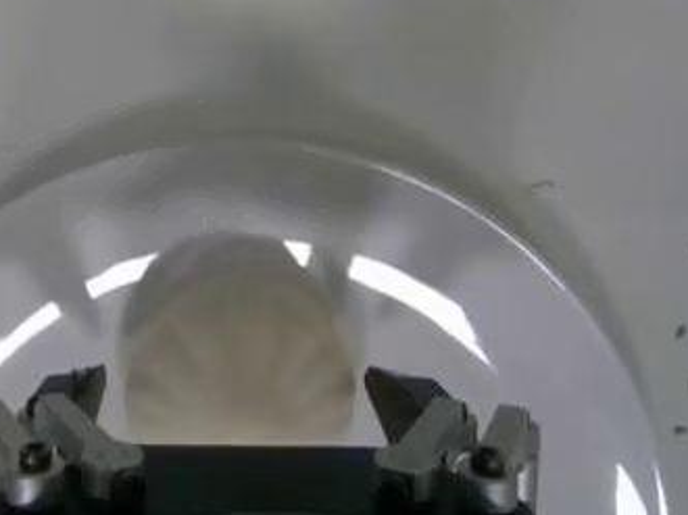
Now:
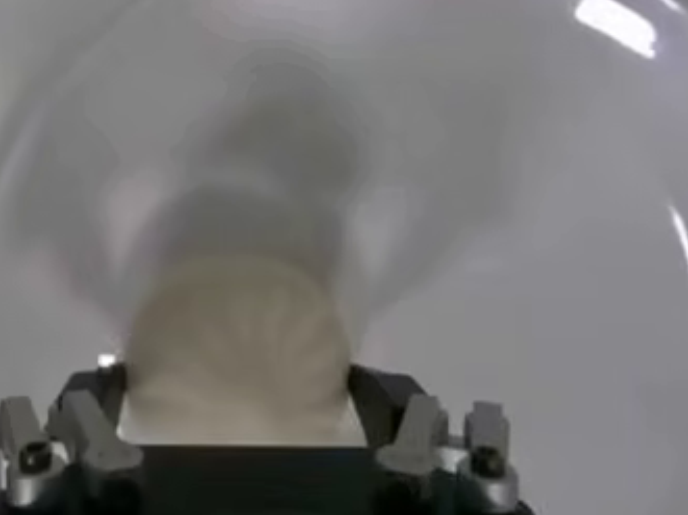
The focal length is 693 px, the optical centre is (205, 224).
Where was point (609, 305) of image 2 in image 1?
hidden
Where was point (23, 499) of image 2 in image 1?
on the gripper
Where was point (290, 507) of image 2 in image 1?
on the gripper
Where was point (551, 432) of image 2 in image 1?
out of view
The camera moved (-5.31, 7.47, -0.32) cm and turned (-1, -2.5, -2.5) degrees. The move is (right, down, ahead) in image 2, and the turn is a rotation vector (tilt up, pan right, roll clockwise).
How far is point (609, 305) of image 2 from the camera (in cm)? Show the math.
Match in image 1: hidden, so can't triangulate
Estimated depth ≈ 26.3 cm
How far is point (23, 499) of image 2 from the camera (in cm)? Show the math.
Match in image 1: it moves with the camera, so can't triangulate
Estimated depth ≈ 14.0 cm
